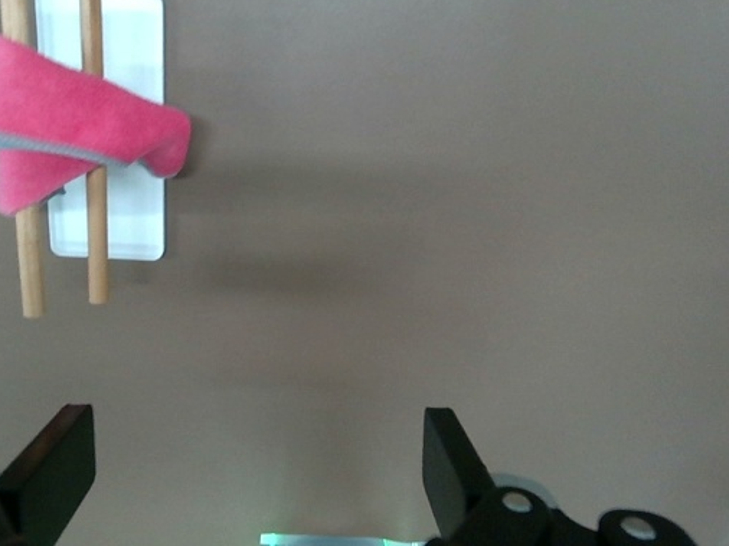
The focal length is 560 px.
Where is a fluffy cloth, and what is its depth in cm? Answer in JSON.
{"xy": [54, 121], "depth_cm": 36.4}
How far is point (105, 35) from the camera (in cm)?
48.0
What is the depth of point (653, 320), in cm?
57.1
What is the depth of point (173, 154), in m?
0.45
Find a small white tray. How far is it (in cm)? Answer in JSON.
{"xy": [134, 13], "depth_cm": 47.5}
